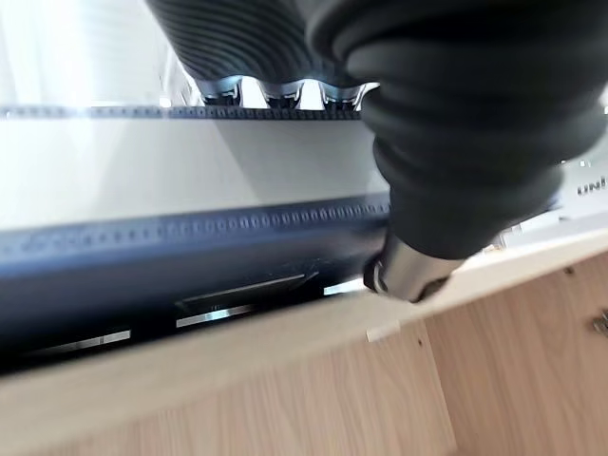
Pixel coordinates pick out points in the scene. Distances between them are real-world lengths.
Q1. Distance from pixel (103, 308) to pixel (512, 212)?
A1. about 11.3 centimetres

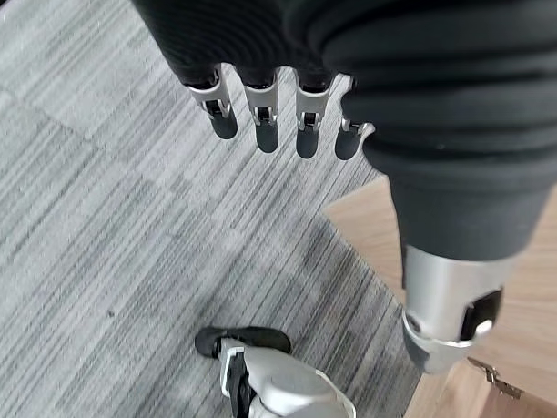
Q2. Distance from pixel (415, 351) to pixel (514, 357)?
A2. about 46.1 centimetres

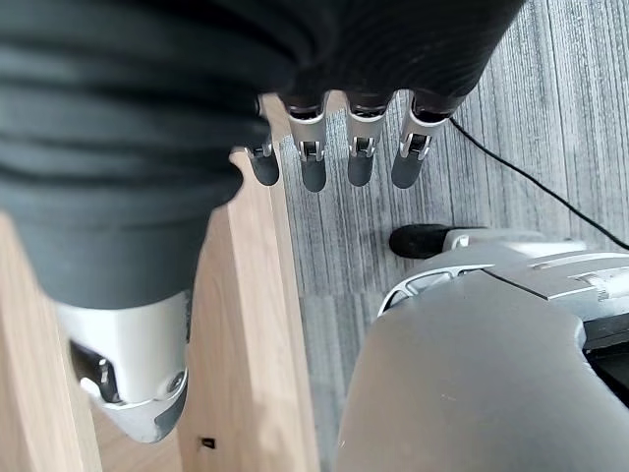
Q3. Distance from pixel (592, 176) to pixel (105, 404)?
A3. about 68.9 centimetres

